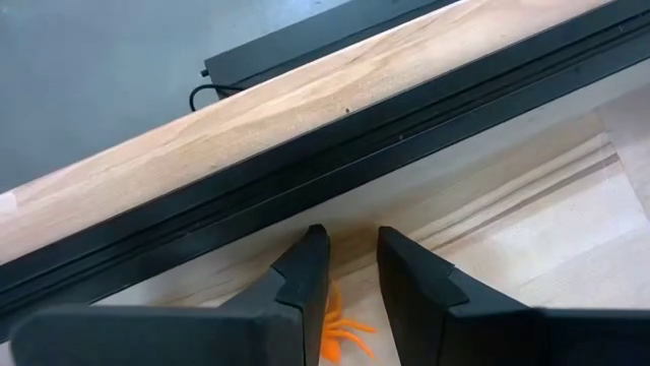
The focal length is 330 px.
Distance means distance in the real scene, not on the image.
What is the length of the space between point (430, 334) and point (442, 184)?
0.053 meters

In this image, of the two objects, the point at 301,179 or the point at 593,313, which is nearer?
the point at 593,313

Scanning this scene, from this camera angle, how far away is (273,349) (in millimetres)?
37

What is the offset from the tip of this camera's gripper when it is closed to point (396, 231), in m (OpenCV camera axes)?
(0.011, -0.005, -0.010)

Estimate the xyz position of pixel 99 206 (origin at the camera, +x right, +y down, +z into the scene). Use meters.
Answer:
(-0.071, 0.007, 0.102)

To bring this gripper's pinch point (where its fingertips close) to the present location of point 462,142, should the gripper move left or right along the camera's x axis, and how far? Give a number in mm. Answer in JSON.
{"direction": "right", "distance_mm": 34}

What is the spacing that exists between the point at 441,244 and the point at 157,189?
3.56 inches

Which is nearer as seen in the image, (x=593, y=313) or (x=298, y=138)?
(x=593, y=313)

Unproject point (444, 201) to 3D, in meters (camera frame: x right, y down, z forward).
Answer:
(0.037, 0.005, 0.105)

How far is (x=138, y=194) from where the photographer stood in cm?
10.2

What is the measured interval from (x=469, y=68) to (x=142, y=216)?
0.103m

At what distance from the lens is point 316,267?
75mm

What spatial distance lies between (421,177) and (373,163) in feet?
0.057

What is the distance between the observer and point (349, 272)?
104 mm

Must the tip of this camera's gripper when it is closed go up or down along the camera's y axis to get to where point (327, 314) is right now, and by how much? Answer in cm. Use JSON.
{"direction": "down", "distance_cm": 2.1}

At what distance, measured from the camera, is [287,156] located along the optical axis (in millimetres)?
95

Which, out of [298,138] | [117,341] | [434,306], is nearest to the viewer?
[117,341]

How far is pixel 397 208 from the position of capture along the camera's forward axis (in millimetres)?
105

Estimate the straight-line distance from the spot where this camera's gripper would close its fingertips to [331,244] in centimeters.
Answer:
1.0

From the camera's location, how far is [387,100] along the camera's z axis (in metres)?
0.093

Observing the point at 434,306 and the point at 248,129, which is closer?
the point at 434,306

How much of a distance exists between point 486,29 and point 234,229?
10.0 cm

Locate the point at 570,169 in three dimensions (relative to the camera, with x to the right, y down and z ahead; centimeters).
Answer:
(7.9, -0.5, 10.6)

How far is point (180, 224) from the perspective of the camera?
3.87 inches

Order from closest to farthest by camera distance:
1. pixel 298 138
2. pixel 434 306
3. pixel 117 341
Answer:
1. pixel 117 341
2. pixel 434 306
3. pixel 298 138

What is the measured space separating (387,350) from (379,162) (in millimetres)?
59

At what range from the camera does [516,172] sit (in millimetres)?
106
